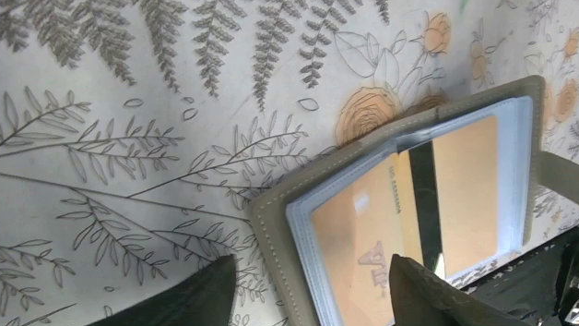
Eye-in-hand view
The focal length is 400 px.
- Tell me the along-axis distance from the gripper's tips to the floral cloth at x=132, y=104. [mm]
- about 17 millimeters
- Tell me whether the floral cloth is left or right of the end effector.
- left
